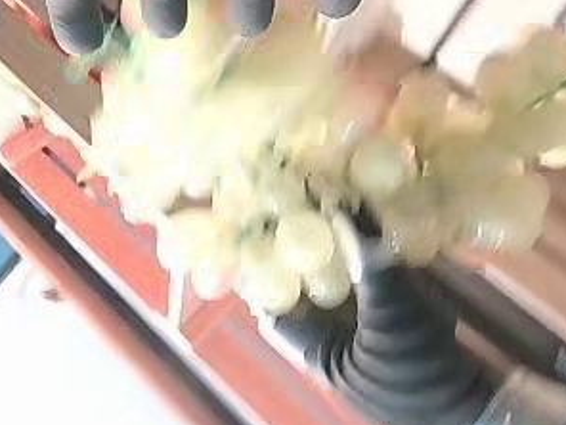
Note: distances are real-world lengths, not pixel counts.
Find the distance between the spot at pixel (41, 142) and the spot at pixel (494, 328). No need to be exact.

65 cm

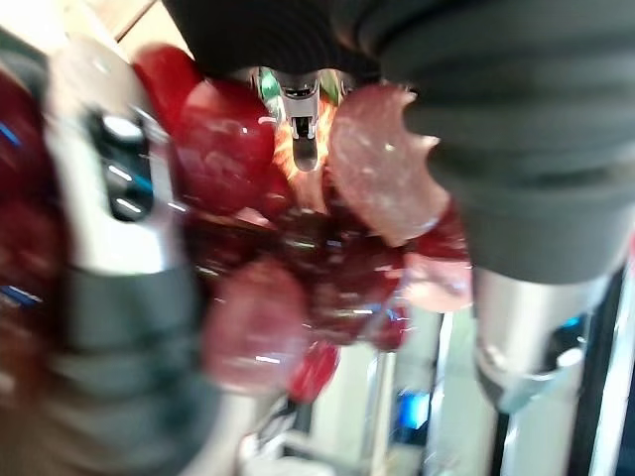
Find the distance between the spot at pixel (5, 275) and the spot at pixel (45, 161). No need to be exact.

3 cm

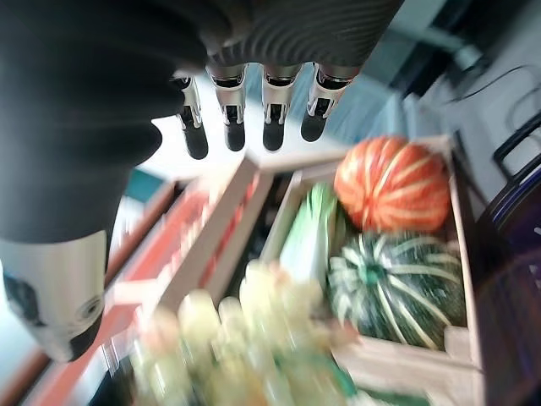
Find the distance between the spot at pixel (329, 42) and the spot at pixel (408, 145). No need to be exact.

49 cm

